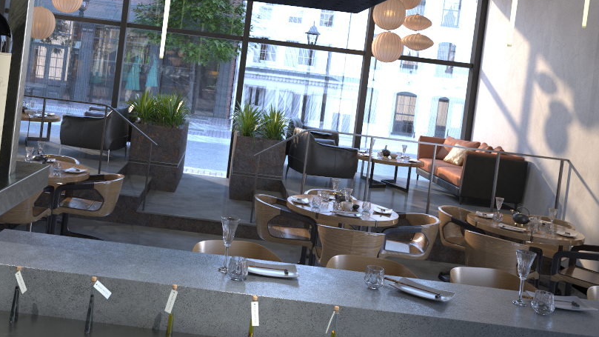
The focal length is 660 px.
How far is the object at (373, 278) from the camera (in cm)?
283.7
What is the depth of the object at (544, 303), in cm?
276.1
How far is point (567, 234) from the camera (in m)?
6.409
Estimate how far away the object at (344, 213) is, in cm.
612.5
